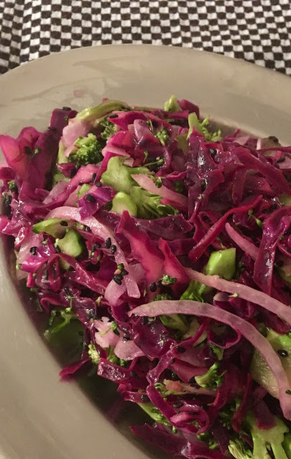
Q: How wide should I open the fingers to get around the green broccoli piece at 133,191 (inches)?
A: 0.8 inches.
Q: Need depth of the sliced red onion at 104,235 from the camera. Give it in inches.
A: 12.0 inches.
